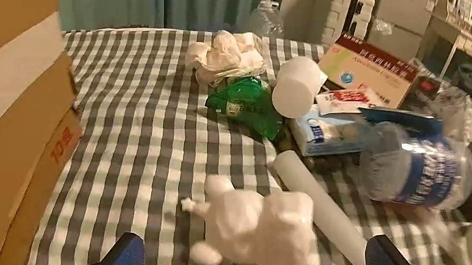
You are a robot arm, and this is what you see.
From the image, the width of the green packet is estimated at 2 inches.
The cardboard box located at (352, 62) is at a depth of 11 inches.
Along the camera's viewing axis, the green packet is 9 inches out.
